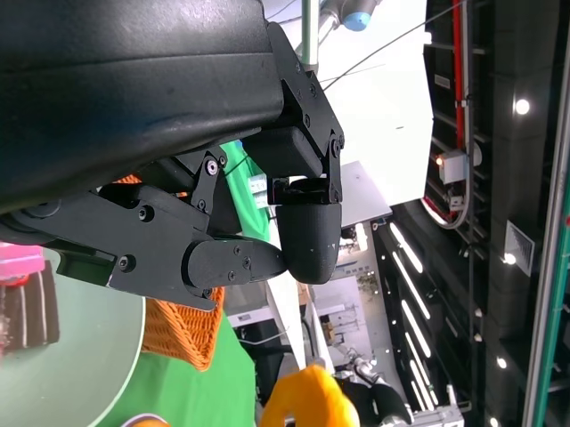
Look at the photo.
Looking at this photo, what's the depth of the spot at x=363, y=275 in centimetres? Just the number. 578
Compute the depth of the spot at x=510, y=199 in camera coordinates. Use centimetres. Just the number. 379
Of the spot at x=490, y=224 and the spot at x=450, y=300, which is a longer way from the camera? spot at x=450, y=300
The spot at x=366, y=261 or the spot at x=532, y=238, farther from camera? spot at x=366, y=261
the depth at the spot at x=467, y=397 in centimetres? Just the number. 577
